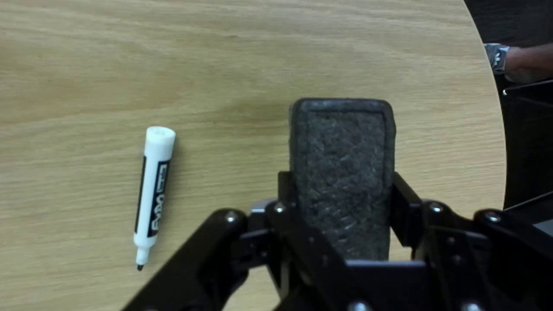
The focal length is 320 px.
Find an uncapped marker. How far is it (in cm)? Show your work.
Pixel: (153, 194)
Edge pixels: (139, 197), (163, 199)
Size in pixels = √((163 - 139)² + (199 - 197)²) = 24 px
Real size ≈ 1.6 cm
Distance from the camera = focal length · real size / size in pixels = 320 · 1.6 / 24 = 21.3 cm
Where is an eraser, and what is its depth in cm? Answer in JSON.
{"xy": [343, 164], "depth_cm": 15.1}
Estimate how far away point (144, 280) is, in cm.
26.9
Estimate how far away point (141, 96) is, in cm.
21.0
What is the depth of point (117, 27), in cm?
19.3
